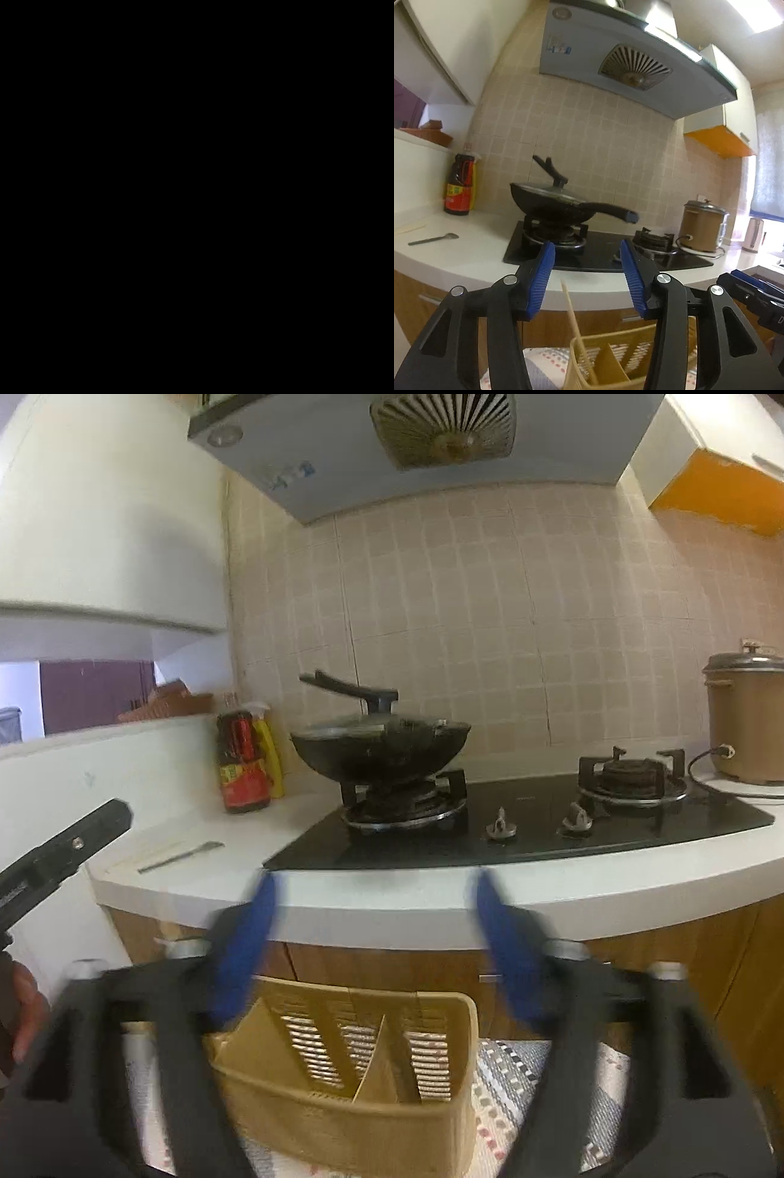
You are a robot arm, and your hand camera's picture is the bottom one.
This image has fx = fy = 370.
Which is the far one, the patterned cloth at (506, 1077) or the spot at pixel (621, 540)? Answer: In this photo, of the patterned cloth at (506, 1077) and the spot at pixel (621, 540), the more distant one is the spot at pixel (621, 540).
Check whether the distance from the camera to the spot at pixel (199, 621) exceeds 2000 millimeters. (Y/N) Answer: N.
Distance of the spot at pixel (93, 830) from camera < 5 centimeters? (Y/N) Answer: N.
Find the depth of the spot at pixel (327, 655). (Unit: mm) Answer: Looking through the camera, the spot at pixel (327, 655) is about 905 millimeters away.
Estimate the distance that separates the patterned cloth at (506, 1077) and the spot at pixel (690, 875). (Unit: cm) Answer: The estimated distance from the spot at pixel (690, 875) to the patterned cloth at (506, 1077) is 25 centimeters.
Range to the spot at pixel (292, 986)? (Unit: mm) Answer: From the lens, the spot at pixel (292, 986) is about 189 millimeters away.
